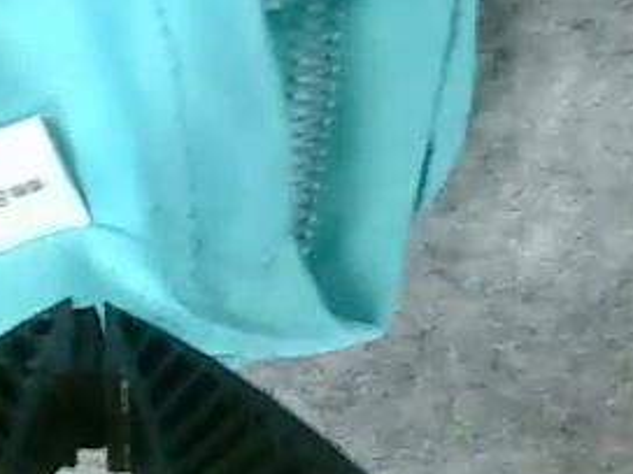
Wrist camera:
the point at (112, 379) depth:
122mm
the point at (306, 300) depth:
148mm
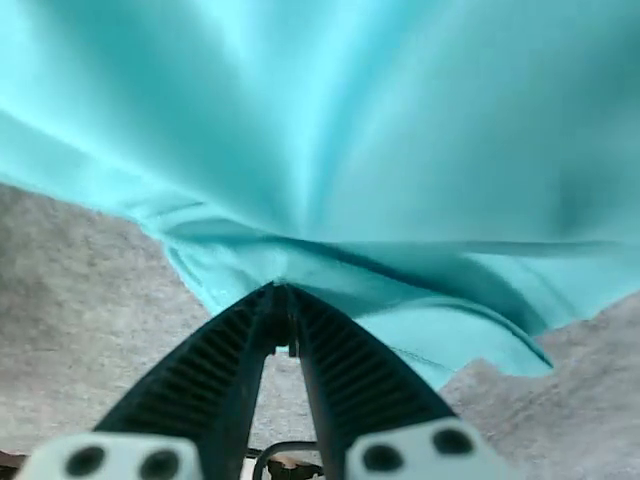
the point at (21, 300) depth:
171mm
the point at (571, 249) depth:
121mm
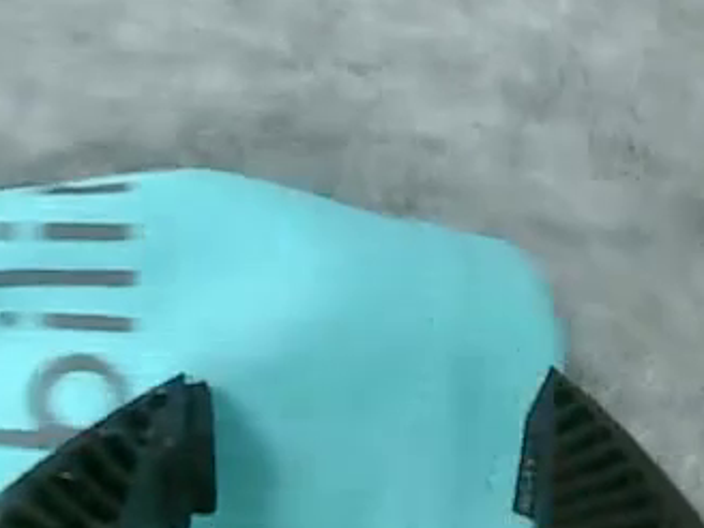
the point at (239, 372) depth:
140mm
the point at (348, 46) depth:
157mm
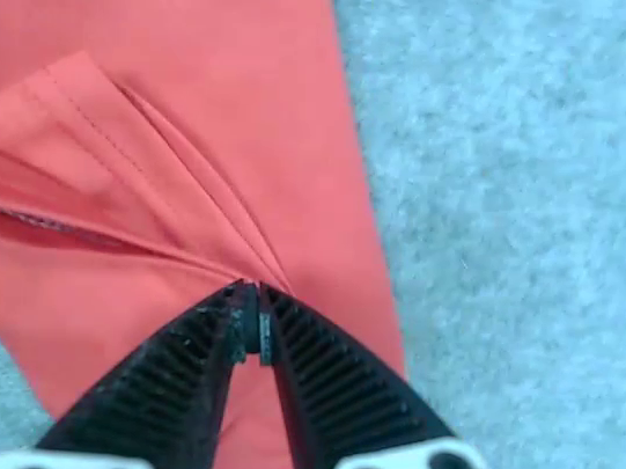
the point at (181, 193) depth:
150mm
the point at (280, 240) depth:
165mm
